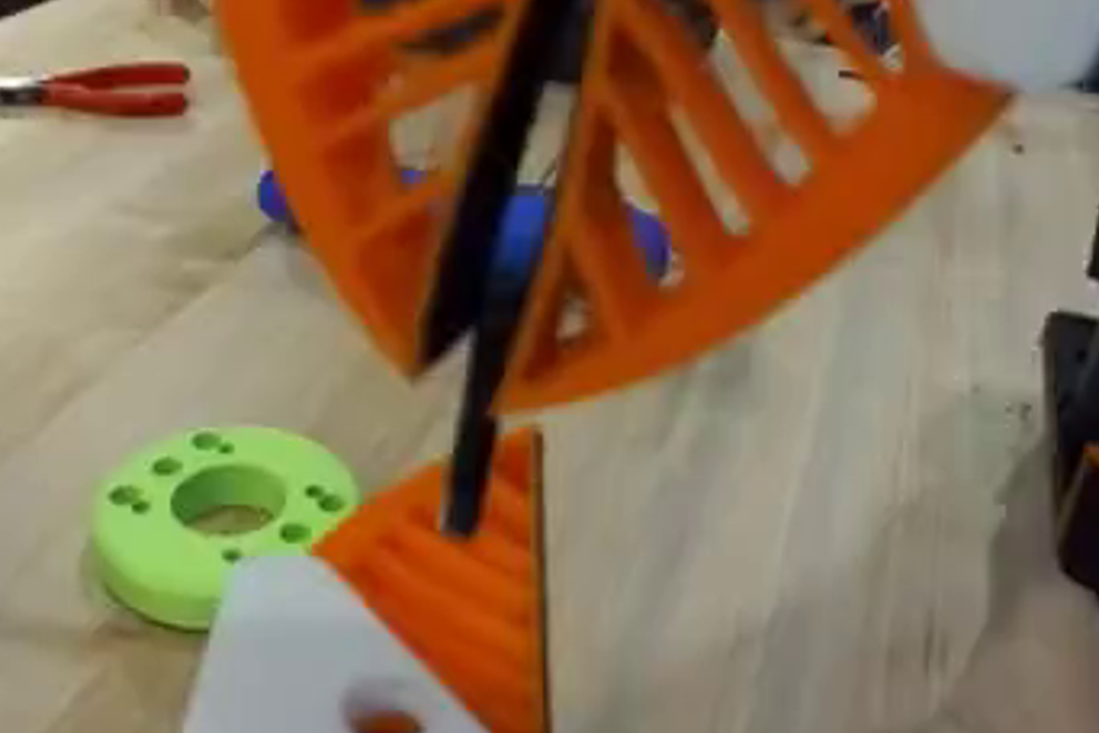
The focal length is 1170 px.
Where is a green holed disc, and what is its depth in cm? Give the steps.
Location: (232, 493)
Endpoints: (110, 586), (304, 439)
Size in the image = √((304 − 110)² + (586 − 439)²) = 243 px
True size ≈ 8.6 cm
Distance from the camera = focal length × true size ÷ size in the image = 1170 × 8.6 ÷ 243 = 41.4 cm
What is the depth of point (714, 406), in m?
0.503
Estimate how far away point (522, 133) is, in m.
0.141
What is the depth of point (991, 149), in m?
0.772
